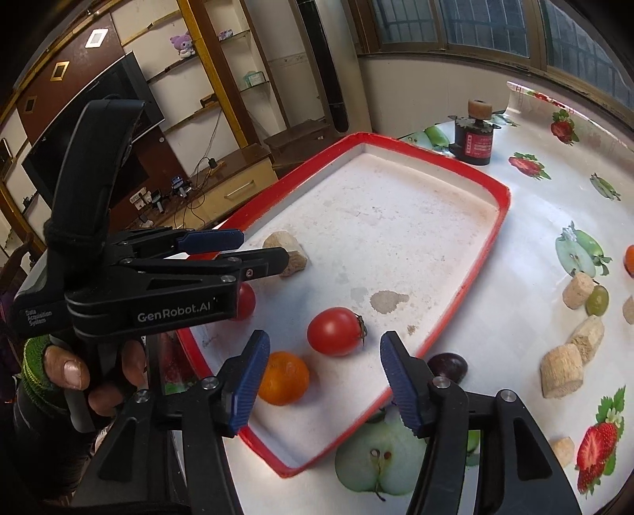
(1) Which direction, right or left, is a sideways-moving arm going if it passes over the dark plum before the orange @ <283, 378>?
Solution: left
(2) Does a tool sliding straight from the orange @ <283, 378> to the dark plum move toward the image's right edge?
Solution: yes
